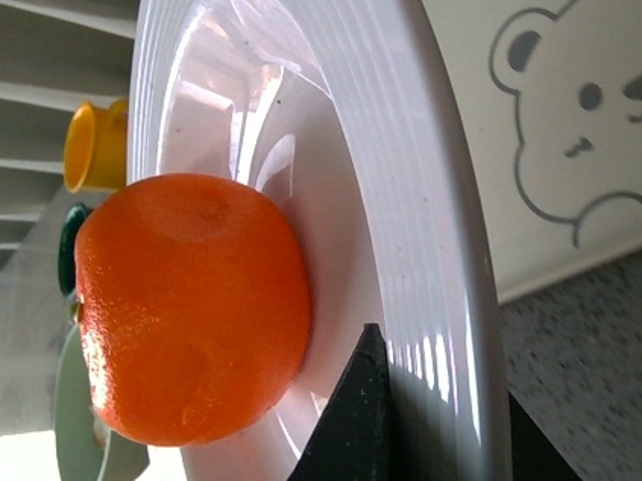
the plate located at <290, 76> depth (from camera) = 15.9 cm.
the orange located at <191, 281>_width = 5.6 cm.
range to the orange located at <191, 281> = 14.4 cm.
